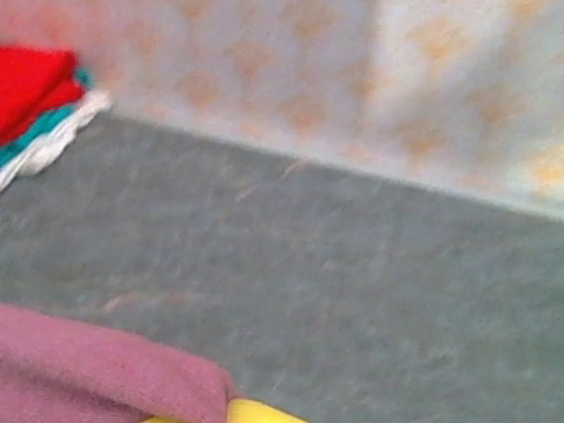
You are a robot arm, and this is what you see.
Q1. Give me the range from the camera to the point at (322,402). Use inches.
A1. 21.4 in

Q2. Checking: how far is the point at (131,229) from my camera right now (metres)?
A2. 0.685 m

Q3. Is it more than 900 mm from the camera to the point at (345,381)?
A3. no

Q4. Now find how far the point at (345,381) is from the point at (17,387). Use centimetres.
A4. 48.4 cm

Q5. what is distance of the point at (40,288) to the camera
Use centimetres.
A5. 62.4 cm

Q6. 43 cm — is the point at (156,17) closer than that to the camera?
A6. no

